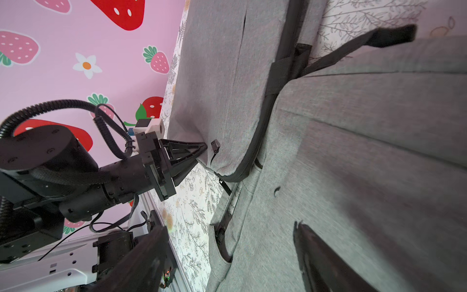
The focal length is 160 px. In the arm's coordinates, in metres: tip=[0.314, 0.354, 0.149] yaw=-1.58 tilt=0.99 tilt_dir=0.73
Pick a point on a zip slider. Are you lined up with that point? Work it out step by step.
Zip slider: pixel (214, 144)
Where the gripper would land if it went straight down: (287, 219)
Gap right in the picture ≈ -0.123 m
Gap up in the picture ≈ 0.081 m
Picture right, in the arm's axes = (cos(yaw), sin(yaw)) = (cos(-1.58), sin(-1.58)) = (-0.009, -1.000)
Picture up, in the arm's axes = (-sin(yaw), cos(yaw)) = (1.000, -0.009)
Move = gap right × picture right + gap up × picture up = -0.123 × (-0.009, -1.000) + 0.081 × (1.000, -0.009) = (0.082, 0.122) m
Target = tip + move = (0.314, 0.354) + (0.082, 0.122) = (0.396, 0.476) m
Distance to move = √(0.082² + 0.122²) = 0.147 m
Lined up (within 0.02 m)? 0.147 ≥ 0.02, so no
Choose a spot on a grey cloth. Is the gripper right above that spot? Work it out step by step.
Grey cloth: pixel (363, 154)
Where the gripper would land if it went straight down: (287, 219)
Gap right in the picture ≈ 0.059 m
Gap up in the picture ≈ 0.046 m
Picture right, in the arm's axes = (cos(yaw), sin(yaw)) = (cos(-1.58), sin(-1.58)) = (-0.009, -1.000)
Picture up, in the arm's axes = (-sin(yaw), cos(yaw)) = (1.000, -0.009)
Move = gap right × picture right + gap up × picture up = 0.059 × (-0.009, -1.000) + 0.046 × (1.000, -0.009) = (0.045, -0.059) m
Target = tip + move = (0.314, 0.354) + (0.045, -0.059) = (0.359, 0.295) m
Distance to move = √(0.045² + (-0.059)²) = 0.074 m
Lined up (within 0.02 m)? 0.074 ≥ 0.02, so no
